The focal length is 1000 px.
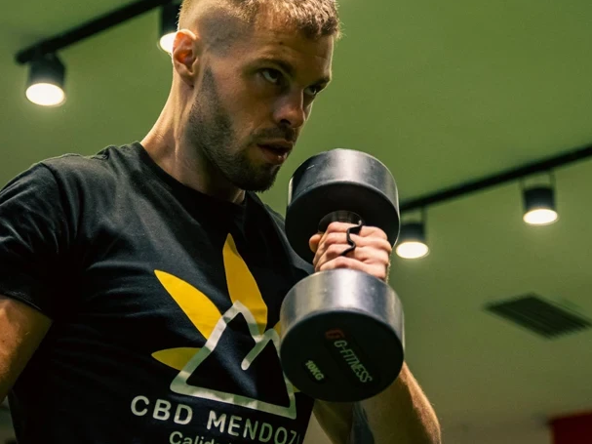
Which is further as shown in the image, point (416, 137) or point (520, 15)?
point (416, 137)

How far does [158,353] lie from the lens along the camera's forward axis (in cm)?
128

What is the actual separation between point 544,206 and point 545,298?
179cm

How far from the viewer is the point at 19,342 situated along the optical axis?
4.00 ft

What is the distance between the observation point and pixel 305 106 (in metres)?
1.49

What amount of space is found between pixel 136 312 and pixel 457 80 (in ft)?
9.24

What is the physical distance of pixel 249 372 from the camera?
4.43 ft

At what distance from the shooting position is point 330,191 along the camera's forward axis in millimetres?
1411

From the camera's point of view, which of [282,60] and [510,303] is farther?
[510,303]

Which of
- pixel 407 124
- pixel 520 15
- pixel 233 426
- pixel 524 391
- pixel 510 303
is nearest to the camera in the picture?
pixel 233 426

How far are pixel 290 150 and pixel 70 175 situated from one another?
34 cm

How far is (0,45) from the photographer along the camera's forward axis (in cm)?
372

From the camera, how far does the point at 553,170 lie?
458 cm

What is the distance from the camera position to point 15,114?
4188 mm

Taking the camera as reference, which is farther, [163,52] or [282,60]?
[163,52]

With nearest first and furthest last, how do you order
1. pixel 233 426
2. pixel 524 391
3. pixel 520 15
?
pixel 233 426 < pixel 520 15 < pixel 524 391

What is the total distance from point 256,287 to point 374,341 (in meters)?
0.31

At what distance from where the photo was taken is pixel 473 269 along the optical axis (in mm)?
5776

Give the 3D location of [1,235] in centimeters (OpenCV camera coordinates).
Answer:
(-36, 2, 121)

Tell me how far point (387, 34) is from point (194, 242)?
2364 mm

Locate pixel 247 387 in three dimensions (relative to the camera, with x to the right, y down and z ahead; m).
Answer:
(-0.07, 0.22, 1.33)

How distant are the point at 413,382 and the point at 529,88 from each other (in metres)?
2.70

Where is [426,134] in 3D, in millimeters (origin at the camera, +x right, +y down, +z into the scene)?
(564, -379, 4320)
